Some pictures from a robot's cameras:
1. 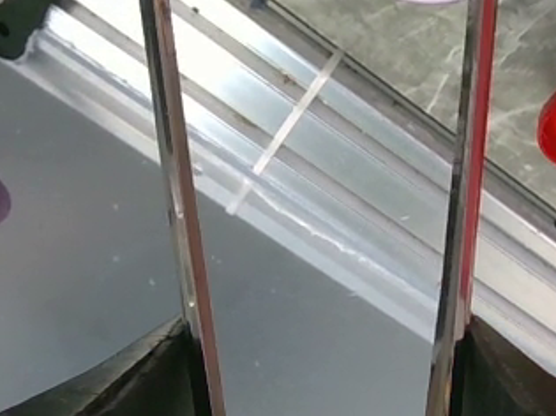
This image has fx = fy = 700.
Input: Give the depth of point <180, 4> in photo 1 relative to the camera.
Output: 272 mm.
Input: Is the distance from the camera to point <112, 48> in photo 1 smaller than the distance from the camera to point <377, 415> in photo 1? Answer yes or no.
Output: Yes.
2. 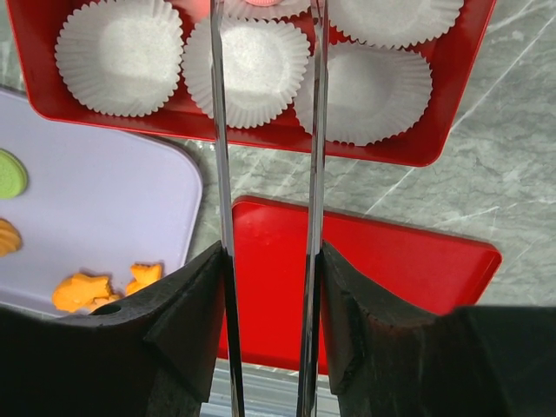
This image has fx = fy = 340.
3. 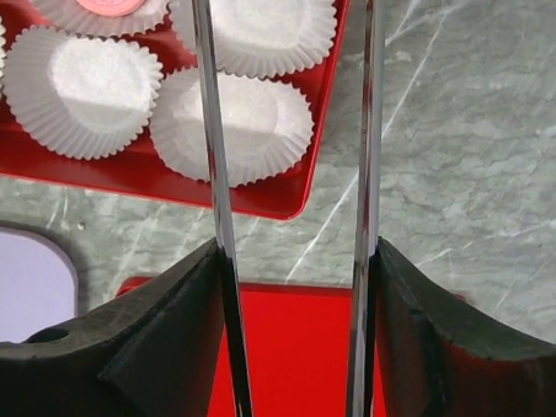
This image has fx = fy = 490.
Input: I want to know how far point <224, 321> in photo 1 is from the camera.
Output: 374 mm.
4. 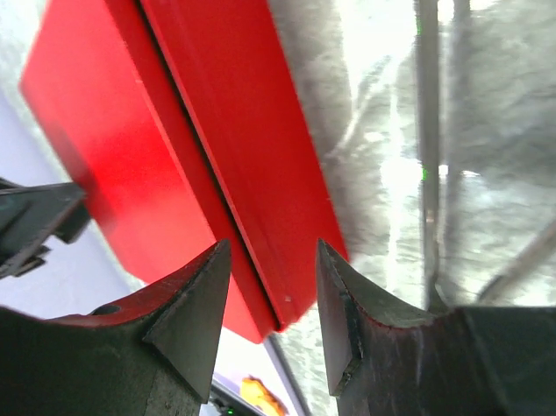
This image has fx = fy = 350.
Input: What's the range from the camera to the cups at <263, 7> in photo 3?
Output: 247 mm.
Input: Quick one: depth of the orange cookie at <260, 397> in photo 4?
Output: 455 mm.
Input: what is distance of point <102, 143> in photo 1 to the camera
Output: 324 mm.
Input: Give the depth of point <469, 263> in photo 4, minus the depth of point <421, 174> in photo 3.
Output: -133 mm.
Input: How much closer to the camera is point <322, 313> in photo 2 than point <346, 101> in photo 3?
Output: 157 mm.
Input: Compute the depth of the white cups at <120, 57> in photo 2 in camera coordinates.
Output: 240 mm.
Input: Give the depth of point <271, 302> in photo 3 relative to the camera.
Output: 344 mm.
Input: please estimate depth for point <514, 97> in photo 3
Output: 276 mm.
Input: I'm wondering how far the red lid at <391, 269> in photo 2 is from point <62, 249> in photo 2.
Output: 311 mm.
